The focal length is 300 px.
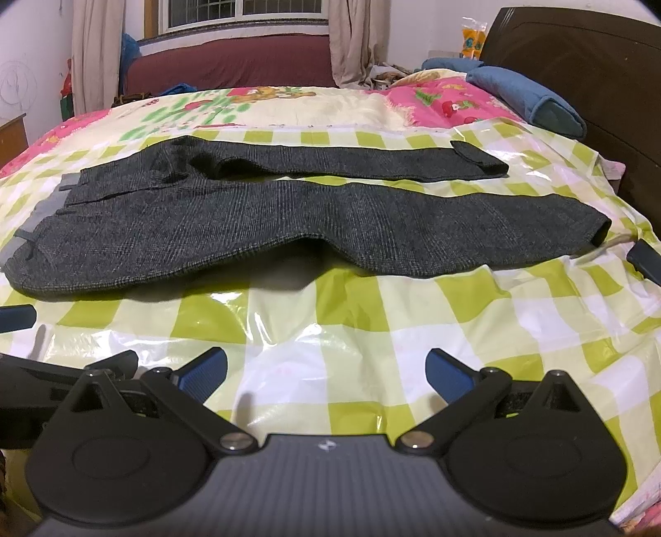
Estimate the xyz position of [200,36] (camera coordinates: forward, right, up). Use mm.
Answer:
(1575, -893, 1723)

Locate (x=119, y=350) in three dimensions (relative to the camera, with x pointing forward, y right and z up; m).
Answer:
(0.177, -0.144, -0.052)

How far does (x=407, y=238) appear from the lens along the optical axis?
0.300 metres

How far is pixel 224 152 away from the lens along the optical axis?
1.194 feet

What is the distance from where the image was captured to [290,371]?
18.2cm

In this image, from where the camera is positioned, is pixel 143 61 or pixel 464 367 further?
pixel 143 61

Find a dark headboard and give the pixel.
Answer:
(599,83)

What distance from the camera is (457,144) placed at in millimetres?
536

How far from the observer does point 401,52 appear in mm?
1752

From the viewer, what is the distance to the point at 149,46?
5.031 feet

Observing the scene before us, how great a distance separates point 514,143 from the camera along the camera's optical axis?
51.0cm

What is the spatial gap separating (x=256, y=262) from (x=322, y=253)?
0.056 m

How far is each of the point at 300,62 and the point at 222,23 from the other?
0.703 meters

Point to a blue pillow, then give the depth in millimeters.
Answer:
[525,99], 507 millimeters

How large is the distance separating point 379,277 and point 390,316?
40 millimetres

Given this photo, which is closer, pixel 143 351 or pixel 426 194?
pixel 143 351

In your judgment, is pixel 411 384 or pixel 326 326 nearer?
pixel 411 384

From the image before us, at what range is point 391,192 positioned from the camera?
1.176 ft

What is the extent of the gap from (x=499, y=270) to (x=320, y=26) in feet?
7.157
